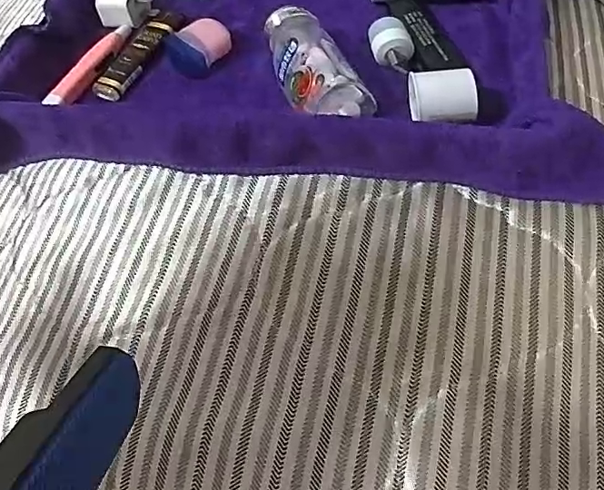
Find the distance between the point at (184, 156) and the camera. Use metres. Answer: ~0.289m
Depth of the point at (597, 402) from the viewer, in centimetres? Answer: ~20.5cm
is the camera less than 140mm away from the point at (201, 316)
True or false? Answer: false
